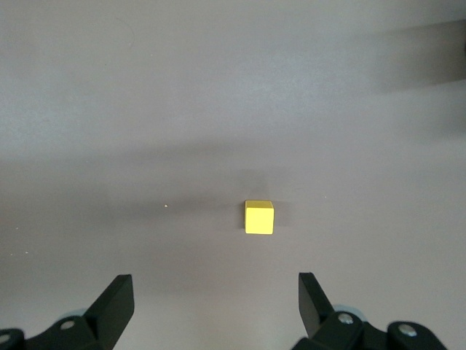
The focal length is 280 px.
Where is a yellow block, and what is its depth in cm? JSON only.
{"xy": [259, 211], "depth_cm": 51.0}
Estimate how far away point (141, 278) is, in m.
0.589
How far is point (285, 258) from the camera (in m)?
0.575
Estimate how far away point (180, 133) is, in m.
0.525
